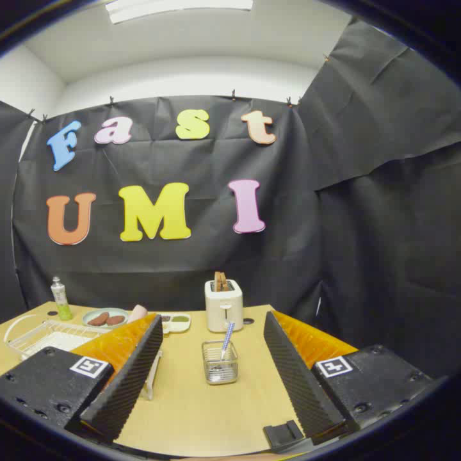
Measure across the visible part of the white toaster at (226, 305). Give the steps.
Real size ≈ 12.0 cm
Edges: (205, 307), (242, 304)
Size in the image = √((242 − 205)² + (307 − 304)²) = 37 px
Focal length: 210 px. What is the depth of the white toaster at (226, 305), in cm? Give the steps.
Depth = focal length × real size / size in the image = 210 × 12.0 / 37 = 68.1 cm
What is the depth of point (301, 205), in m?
1.02
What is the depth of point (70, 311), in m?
0.64
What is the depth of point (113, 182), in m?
0.93
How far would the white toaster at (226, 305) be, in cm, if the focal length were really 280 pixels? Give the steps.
Depth = focal length × real size / size in the image = 280 × 12.0 / 37 = 90.8 cm
